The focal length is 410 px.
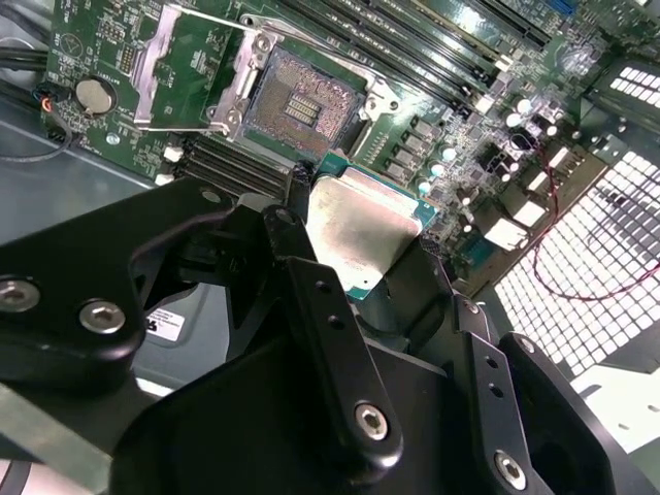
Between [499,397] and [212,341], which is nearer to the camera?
[499,397]

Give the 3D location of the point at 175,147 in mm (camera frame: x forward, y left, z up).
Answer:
(247, 93, 59)

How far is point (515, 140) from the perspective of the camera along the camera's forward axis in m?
0.255

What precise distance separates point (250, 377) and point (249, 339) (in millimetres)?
29

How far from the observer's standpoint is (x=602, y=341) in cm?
19.0

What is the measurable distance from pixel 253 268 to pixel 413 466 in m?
0.061

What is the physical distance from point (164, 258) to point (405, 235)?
0.084 metres

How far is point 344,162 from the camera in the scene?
133mm

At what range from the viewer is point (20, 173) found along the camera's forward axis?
225 mm

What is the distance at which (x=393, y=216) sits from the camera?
142mm

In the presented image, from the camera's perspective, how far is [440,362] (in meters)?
0.104

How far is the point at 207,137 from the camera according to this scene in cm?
25.6

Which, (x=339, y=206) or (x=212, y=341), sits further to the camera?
(x=212, y=341)

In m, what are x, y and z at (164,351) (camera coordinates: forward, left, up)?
(0.187, 0.076, -0.049)

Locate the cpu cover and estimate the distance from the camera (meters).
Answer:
[147,67], 0.181 meters

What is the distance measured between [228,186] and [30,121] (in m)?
0.130

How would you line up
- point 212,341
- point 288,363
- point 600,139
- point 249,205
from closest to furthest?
point 288,363, point 249,205, point 212,341, point 600,139

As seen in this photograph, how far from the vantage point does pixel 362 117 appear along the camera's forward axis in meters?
0.246
